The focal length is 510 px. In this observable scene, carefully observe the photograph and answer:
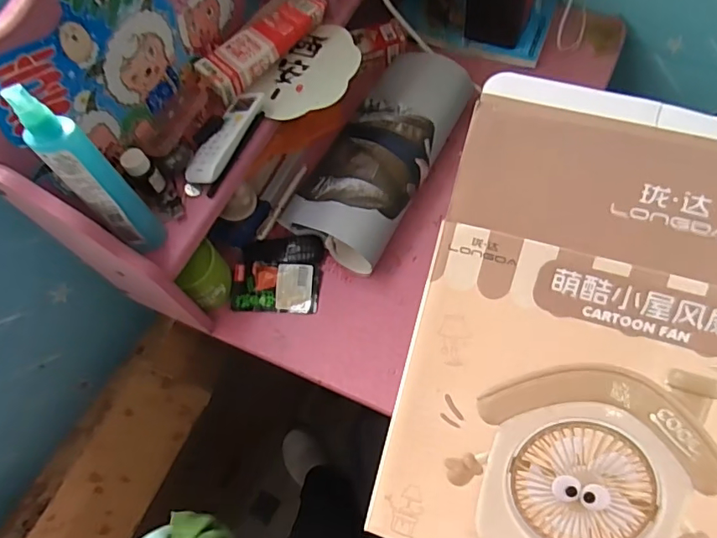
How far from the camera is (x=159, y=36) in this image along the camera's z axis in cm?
57.8

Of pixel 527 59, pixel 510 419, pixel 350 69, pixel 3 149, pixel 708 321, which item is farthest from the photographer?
pixel 527 59

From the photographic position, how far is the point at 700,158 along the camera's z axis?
0.214 metres

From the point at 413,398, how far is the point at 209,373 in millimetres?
559

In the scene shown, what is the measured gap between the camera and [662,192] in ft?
0.714

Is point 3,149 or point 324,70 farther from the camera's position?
point 324,70

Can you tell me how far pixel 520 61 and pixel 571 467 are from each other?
738 mm

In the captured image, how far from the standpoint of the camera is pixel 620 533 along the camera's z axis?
230mm

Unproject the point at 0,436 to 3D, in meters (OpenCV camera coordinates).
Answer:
(-0.471, 0.222, 0.694)

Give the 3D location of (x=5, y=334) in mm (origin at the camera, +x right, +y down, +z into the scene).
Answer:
(-428, 81, 646)

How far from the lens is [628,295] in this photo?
223mm

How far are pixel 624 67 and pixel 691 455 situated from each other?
908 millimetres

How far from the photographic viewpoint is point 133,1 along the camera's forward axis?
1.751ft

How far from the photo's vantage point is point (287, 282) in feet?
2.247

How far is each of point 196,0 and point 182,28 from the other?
0.126 ft

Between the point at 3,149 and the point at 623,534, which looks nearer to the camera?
the point at 623,534

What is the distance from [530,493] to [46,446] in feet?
2.528

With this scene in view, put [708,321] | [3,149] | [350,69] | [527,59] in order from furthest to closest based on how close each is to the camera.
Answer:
[527,59]
[350,69]
[3,149]
[708,321]

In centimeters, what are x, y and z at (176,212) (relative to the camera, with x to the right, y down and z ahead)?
(-20.3, -6.2, 59.3)

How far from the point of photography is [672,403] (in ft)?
0.723

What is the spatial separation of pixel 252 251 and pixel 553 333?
54.5 centimetres

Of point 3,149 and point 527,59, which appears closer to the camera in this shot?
point 3,149

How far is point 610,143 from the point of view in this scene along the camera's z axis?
0.220 meters
